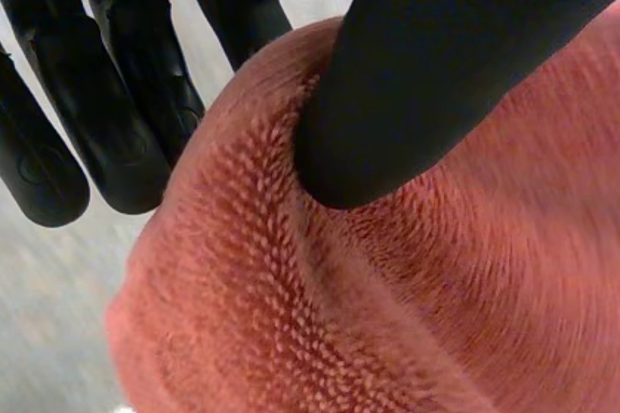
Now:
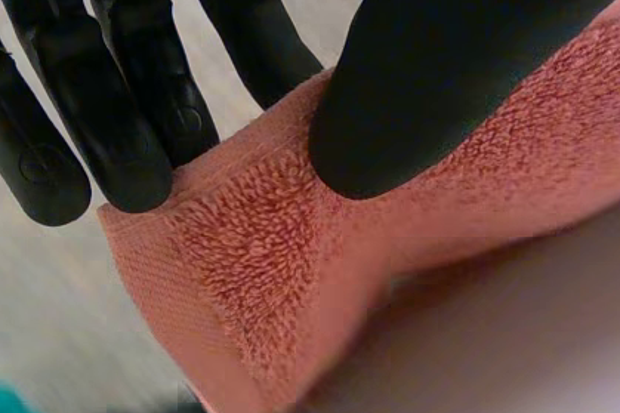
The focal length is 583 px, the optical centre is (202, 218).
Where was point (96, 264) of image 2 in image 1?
[50, 328]
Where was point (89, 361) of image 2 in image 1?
[42, 399]
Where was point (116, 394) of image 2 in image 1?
out of view
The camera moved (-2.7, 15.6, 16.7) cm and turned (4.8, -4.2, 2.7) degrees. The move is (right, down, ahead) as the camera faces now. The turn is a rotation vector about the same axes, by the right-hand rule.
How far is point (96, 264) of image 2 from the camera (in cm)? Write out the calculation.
In image 1: (50, 328)
Lens distortion: small
Without the rotation = (50, 328) rotated by (-4.8, 4.2, -2.7) degrees = (99, 383)
Parallax in y = 383 - 264 = 119 px
Pixels from centre = 383 - 218 = 165 px
Depth = (focal length * move down - pixels from centre * move ahead) / parallax = (583 * 15.6 - 165 * 16.7) / 119 = (9094.8 - 2755.5) / 119 = 6339.3 / 119 = 53.3 cm
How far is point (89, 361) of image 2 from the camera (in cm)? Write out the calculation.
In image 1: (42, 399)
Lens distortion: small
Without the rotation = (42, 399) rotated by (-4.8, 4.2, -2.7) degrees = (93, 457)
Parallax in y = 457 - 361 = 96 px
Pixels from centre = 457 - 218 = 239 px
Depth = (focal length * move down - pixels from centre * move ahead) / parallax = (583 * 15.6 - 239 * 16.7) / 96 = (9094.8 - 3991.3) / 96 = 5103.5 / 96 = 53.2 cm
